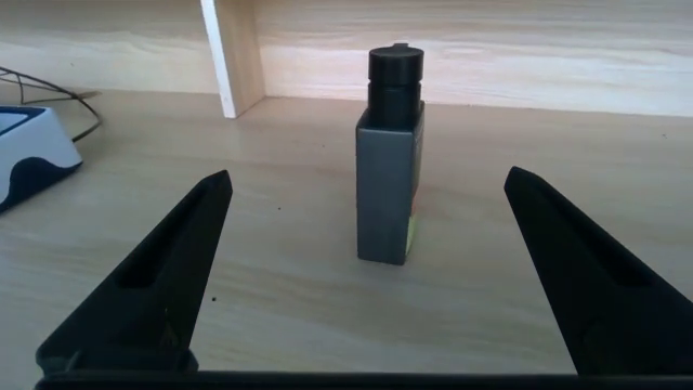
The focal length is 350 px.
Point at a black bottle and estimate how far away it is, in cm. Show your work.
Pixel: (391, 122)
Endpoints: (356, 150), (420, 156)
Span in the image = √((420 − 356)² + (156 − 150)²) = 64 px
Physical span ≈ 3.7 cm
Depth = focal length × physical span / span in the image = 350 × 3.7 / 64 = 20.2 cm
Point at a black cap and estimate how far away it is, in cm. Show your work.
Pixel: (395, 61)
Endpoints: (369, 65), (422, 65)
Span in the image = 422 − 369 = 53 px
Physical span ≈ 3.0 cm
Depth = focal length × physical span / span in the image = 350 × 3.0 / 53 = 19.8 cm
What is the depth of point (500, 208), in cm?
30.7
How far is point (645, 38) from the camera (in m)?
0.40
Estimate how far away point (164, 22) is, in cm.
54.7
